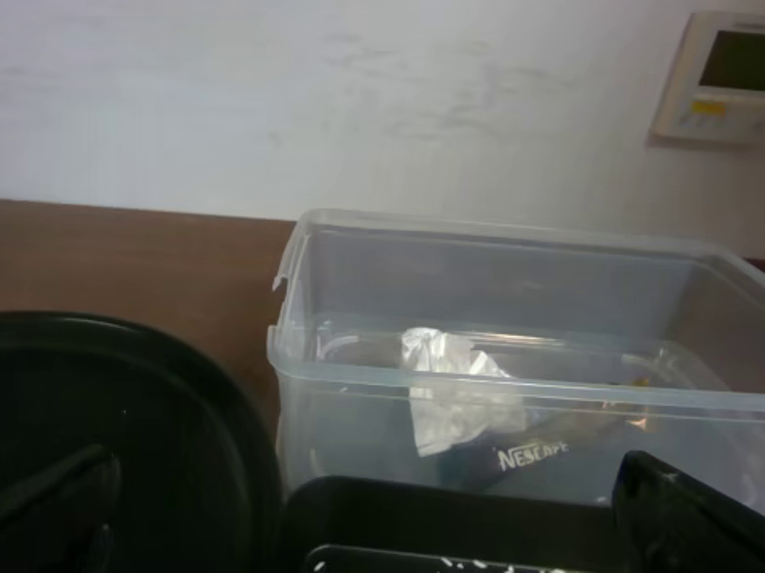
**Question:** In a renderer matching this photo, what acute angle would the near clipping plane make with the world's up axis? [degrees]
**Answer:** 28

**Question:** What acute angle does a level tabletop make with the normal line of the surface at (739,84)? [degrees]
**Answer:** 0

